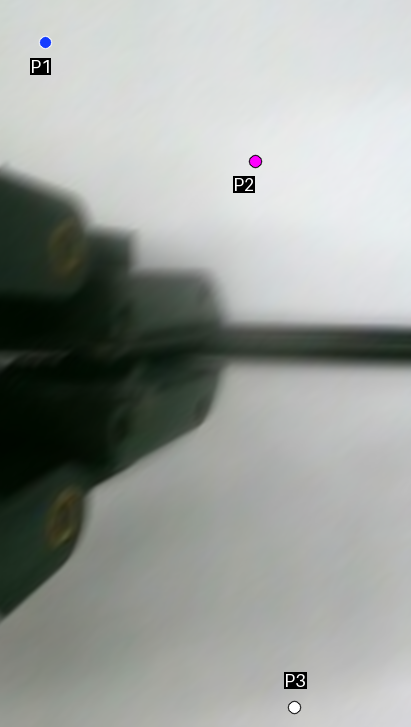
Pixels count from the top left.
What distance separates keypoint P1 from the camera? Approximately 10.4 centimeters.
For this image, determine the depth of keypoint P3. Approximately 11.9 centimeters.
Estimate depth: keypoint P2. Approximately 10.8 centimeters.
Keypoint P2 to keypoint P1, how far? Approximately 4.2 centimeters.
